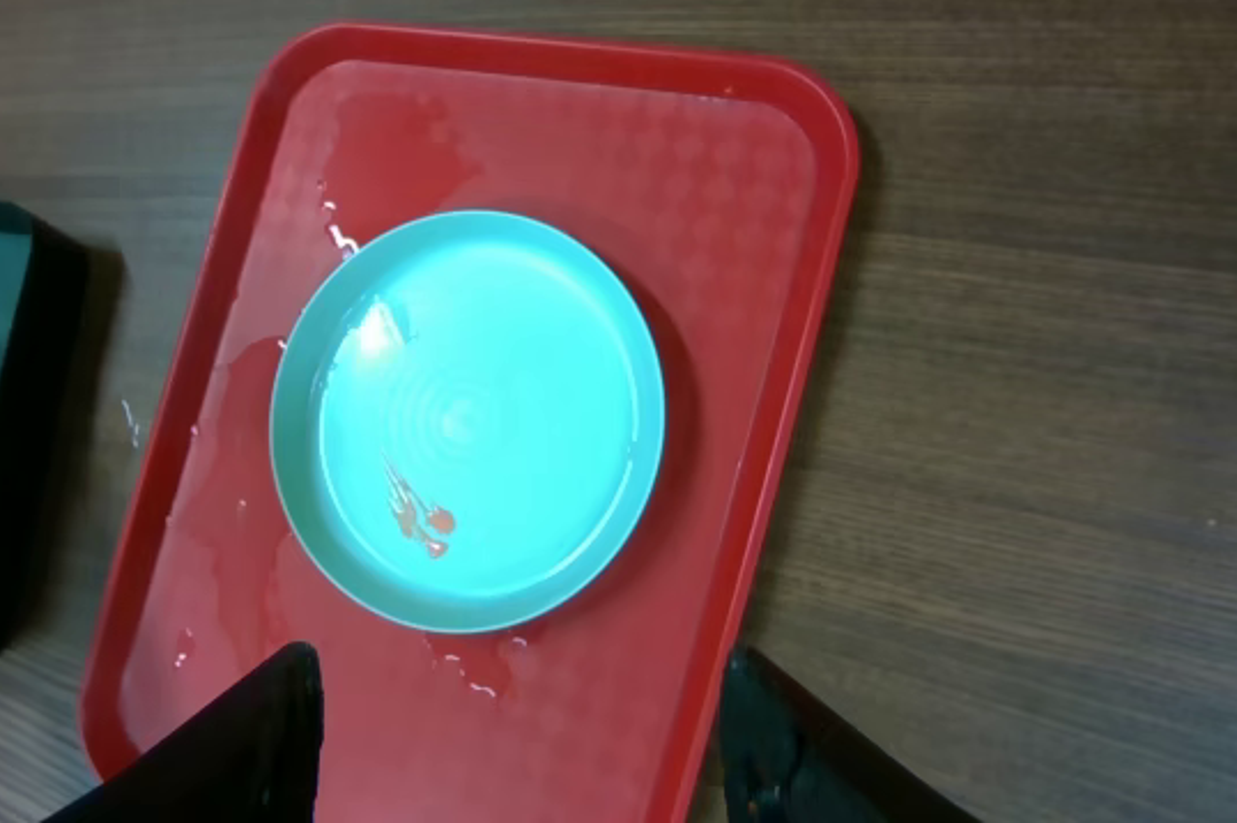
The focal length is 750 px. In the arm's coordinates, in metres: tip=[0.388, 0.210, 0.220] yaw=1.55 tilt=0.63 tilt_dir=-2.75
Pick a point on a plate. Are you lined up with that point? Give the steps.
Plate: at (467, 398)
Going straight down, the gripper lands at: (672, 564)
Error right in the picture ≈ -0.091 m
Error up in the picture ≈ 0.072 m
Picture right, in the arm's axes = (cos(yaw), sin(yaw)) = (cos(1.55), sin(1.55)) = (0.021, 1.000)
Picture up, in the arm's axes = (-sin(yaw), cos(yaw)) = (-1.000, 0.021)
Move = error right × picture right + error up × picture up = -0.091 × (0.021, 1.000) + 0.072 × (-1.000, 0.021) = (-0.074, -0.089) m
Target = tip + move = (0.388, 0.210) + (-0.074, -0.089) = (0.314, 0.121) m
Length of the move = √((-0.074)² + (-0.089)²) = 0.116 m
Lined up (within 0.02 m)? 0.116 ≥ 0.02, so no
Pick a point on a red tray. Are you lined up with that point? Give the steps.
Red tray: at (677, 152)
Going straight down, the gripper lands at: (672, 564)
Error right in the picture ≈ 0.006 m
Error up in the picture ≈ 0.177 m
Picture right, in the arm's axes = (cos(yaw), sin(yaw)) = (cos(1.55), sin(1.55)) = (0.021, 1.000)
Picture up, in the arm's axes = (-sin(yaw), cos(yaw)) = (-1.000, 0.021)
Move = error right × picture right + error up × picture up = 0.006 × (0.021, 1.000) + 0.177 × (-1.000, 0.021) = (-0.177, 0.010) m
Target = tip + move = (0.388, 0.210) + (-0.177, 0.010) = (0.211, 0.220) m
Length of the move = √((-0.177)² + 0.010²) = 0.177 m
Lined up (within 0.02 m)? 0.177 ≥ 0.02, so no
